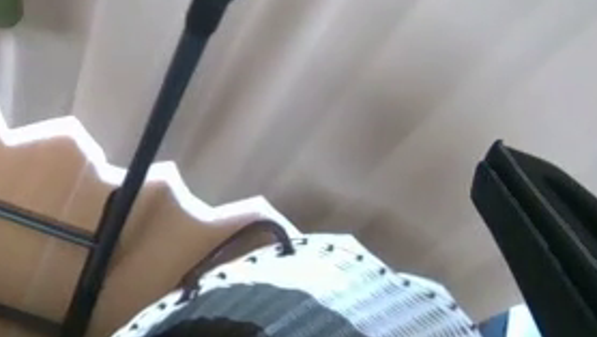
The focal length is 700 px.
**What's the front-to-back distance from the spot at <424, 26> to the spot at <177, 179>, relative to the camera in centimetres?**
37.0 cm.

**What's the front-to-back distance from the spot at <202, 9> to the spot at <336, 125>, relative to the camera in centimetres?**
57.6 cm.

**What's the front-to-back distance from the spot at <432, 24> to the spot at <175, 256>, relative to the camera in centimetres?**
31.8 cm.

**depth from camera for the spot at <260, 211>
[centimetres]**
129.8 cm.

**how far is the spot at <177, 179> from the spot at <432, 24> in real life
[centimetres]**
56.5 cm.

